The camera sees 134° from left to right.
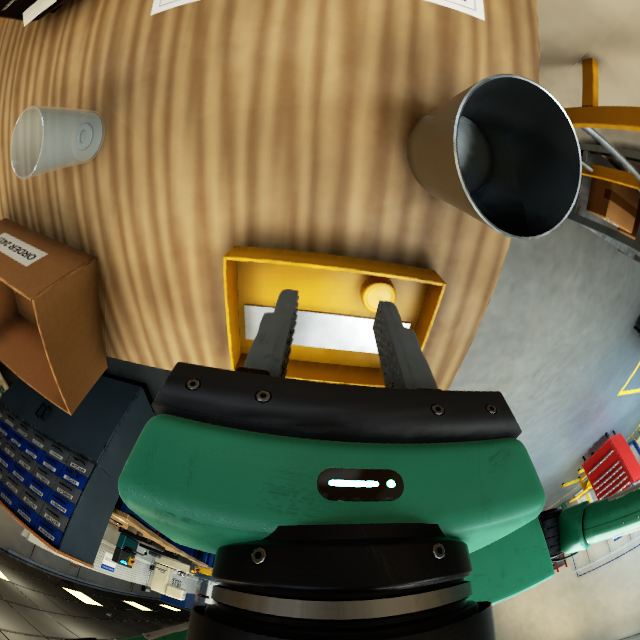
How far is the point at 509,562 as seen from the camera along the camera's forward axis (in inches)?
10.02

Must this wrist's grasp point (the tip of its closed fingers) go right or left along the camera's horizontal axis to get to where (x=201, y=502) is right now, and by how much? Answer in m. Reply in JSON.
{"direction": "left", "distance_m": 0.034}

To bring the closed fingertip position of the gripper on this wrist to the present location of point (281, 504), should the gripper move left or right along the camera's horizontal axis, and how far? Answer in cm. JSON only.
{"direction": "left", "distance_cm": 1.8}

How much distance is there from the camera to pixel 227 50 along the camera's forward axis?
0.436 ft

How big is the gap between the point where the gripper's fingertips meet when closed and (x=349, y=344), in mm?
110

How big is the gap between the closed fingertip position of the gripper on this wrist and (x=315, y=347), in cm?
11.7

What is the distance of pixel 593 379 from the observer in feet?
5.096

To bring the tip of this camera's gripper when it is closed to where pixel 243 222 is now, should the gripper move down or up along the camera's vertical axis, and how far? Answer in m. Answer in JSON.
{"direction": "up", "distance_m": 0.076}

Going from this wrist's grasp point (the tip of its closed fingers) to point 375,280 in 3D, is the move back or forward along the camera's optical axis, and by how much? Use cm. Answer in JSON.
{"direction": "forward", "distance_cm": 6.0}

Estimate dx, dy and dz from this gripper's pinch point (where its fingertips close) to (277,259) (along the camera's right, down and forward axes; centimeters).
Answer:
(-4.3, -4.0, 3.8)

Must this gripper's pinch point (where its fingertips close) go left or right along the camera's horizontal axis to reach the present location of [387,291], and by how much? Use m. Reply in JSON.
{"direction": "right", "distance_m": 0.047}

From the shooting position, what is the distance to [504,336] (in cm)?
133.5

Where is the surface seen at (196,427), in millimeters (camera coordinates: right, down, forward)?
(-30, 26, 58)

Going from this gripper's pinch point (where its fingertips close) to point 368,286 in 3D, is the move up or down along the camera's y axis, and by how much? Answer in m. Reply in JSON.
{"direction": "up", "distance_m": 0.022}

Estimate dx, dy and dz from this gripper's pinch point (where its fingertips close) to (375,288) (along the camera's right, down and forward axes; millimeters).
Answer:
(36, -20, 61)

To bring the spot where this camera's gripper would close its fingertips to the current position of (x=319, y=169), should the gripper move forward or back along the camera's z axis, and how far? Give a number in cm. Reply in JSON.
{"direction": "forward", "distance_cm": 2.6}

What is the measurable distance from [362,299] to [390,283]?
2.8 centimetres

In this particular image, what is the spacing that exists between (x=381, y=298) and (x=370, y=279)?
0.019 meters

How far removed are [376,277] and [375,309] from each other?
0.092 ft

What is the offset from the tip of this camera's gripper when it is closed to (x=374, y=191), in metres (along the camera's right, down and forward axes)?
(0.033, -0.095, 0.033)
